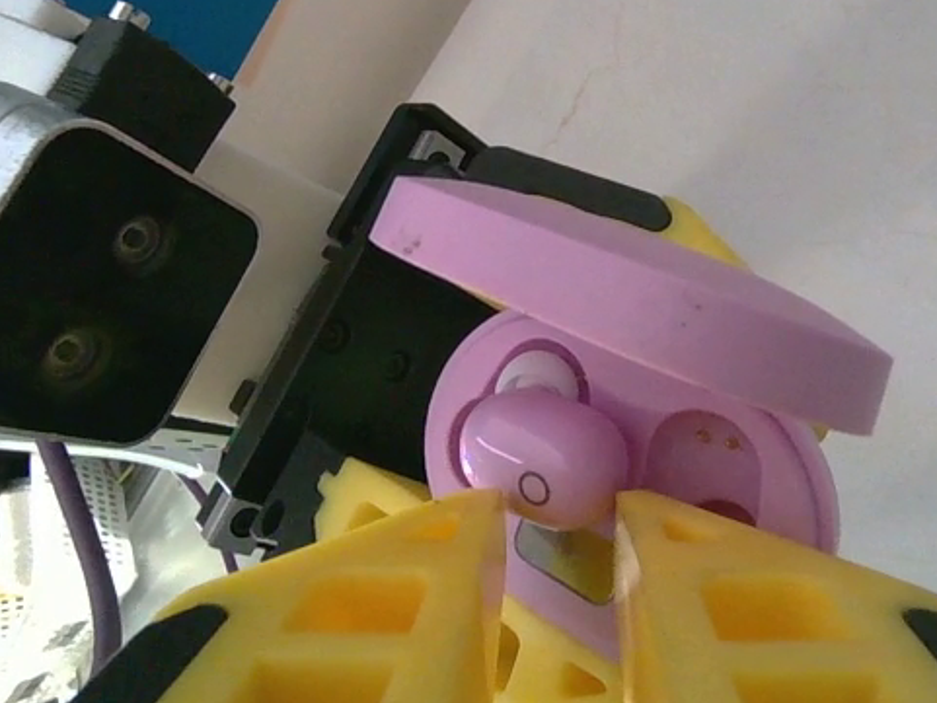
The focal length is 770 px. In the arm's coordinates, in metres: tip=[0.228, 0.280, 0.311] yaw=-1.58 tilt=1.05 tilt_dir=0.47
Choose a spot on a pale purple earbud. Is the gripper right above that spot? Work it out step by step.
Pale purple earbud: at (538, 456)
Going straight down, the gripper lands at: (560, 524)
Offset right in the image ~ 0.001 m
Offset up in the image ~ 0.007 m
Image right, in the arm's axes = (cos(yaw), sin(yaw)) = (cos(-1.58), sin(-1.58)) = (-0.009, -1.000)
Image up, in the arm's axes = (-sin(yaw), cos(yaw)) = (1.000, -0.009)
Move = offset right * image right + offset up * image up = 0.001 * (-0.009, -1.000) + 0.007 * (1.000, -0.009) = (0.007, -0.001) m
Goal = tip + move = (0.228, 0.280) + (0.007, -0.001) = (0.235, 0.279) m
Length of the move = sqrt(0.007**2 + (-0.001)**2) = 0.007 m
Lined up (within 0.02 m)? 0.007 < 0.02, so yes
